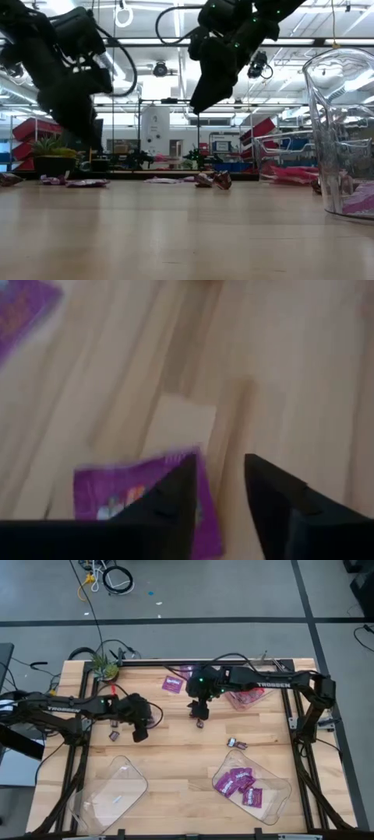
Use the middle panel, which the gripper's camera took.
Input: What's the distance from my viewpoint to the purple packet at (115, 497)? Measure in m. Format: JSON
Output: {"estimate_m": 0.158}
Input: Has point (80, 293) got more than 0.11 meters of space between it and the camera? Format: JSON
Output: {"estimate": true}
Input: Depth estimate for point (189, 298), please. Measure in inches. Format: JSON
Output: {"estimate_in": 8.0}
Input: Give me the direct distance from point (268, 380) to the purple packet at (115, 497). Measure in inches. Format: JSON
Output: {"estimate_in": 5.2}
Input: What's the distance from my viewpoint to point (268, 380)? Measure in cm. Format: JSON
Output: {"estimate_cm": 18.1}
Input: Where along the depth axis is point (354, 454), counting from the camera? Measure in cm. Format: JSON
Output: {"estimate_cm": 16.4}
